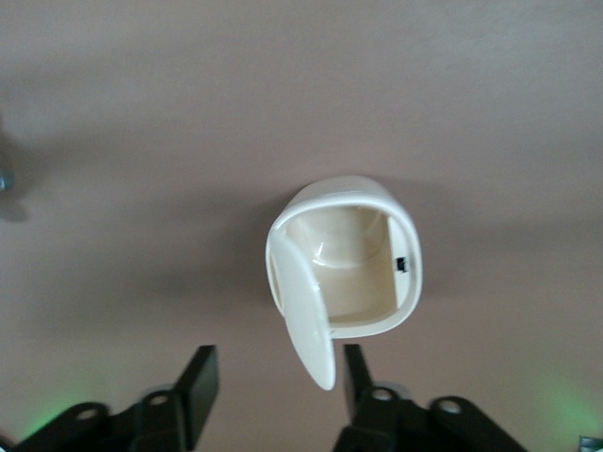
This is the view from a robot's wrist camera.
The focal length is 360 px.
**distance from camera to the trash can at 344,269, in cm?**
42.9

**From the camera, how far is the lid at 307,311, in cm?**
28.3

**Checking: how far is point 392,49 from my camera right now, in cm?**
37.4

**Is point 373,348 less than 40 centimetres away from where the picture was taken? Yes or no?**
No

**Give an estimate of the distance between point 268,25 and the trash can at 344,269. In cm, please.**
28.0

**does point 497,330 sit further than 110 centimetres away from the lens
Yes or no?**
No

